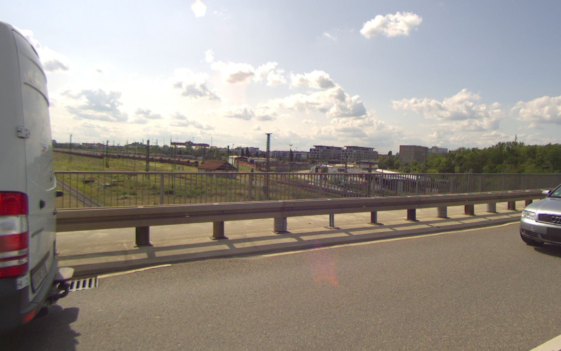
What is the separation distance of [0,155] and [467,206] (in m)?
11.1

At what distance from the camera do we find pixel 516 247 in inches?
262

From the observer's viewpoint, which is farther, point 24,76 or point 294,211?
point 294,211

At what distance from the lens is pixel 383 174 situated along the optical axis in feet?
40.9

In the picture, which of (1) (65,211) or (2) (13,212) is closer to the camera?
(2) (13,212)

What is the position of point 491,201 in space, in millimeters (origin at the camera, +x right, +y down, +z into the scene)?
(6829, 820, 11114)

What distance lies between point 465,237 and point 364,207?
2218 mm

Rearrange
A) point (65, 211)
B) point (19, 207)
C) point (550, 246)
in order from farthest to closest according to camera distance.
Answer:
point (550, 246), point (65, 211), point (19, 207)

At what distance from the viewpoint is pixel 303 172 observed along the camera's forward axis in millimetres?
10569

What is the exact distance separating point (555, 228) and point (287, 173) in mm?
6429

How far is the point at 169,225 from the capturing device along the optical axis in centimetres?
718

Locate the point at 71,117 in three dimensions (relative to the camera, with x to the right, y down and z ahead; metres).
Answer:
(-1.60, -0.43, 2.69)

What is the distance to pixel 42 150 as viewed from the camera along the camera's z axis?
2.52 metres

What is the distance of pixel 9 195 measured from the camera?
7.86 feet

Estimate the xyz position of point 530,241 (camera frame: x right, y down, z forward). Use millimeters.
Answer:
(5243, 1323, 7190)

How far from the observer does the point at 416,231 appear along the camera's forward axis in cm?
801

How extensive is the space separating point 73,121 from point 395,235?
6.71 meters

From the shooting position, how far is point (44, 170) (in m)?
2.52

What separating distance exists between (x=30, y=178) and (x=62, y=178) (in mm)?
187

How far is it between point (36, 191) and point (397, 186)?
1202 cm

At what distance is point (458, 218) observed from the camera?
9.54 meters

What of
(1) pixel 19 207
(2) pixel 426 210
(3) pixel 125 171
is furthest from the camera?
(2) pixel 426 210

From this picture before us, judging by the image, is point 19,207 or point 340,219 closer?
point 19,207
